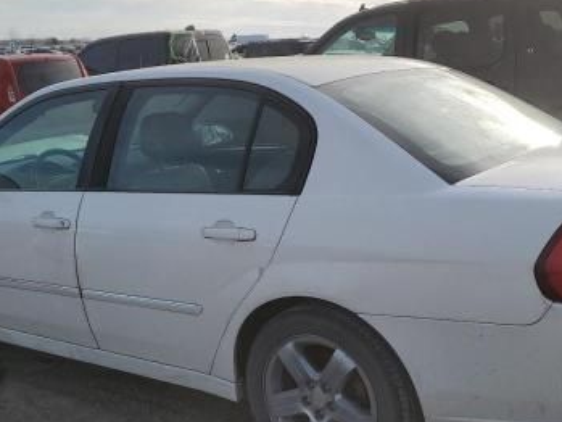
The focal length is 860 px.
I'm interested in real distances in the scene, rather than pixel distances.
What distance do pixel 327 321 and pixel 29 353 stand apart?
2.44 meters

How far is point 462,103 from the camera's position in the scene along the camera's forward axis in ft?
11.8

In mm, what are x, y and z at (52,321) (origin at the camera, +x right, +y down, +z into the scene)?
(-1058, 510, 3957)

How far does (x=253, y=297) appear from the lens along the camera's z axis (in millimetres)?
3161

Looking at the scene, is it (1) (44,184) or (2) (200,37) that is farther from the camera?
(2) (200,37)

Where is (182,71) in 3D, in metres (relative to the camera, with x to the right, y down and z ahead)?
(-0.42, -0.59, 3.72)

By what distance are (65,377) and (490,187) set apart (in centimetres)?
260

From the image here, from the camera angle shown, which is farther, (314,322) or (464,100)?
(464,100)

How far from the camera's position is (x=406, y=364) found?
9.36ft

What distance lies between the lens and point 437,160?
3.00 meters

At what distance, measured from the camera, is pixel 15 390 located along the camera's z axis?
4303 mm

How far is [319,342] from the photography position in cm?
308

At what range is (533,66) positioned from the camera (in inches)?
266

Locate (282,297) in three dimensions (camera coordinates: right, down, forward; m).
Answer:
(0.01, 0.31, 3.09)

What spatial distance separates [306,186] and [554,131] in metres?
1.30

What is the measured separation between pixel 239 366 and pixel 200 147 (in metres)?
0.90

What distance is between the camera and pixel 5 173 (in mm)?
4252

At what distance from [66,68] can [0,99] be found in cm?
99

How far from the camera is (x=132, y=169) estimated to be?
3.69 m

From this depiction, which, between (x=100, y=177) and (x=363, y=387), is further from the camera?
(x=100, y=177)

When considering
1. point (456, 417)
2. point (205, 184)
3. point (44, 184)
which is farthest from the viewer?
point (44, 184)

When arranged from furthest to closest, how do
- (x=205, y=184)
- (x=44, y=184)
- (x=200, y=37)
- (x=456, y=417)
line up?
(x=200, y=37) → (x=44, y=184) → (x=205, y=184) → (x=456, y=417)

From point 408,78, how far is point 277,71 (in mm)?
579
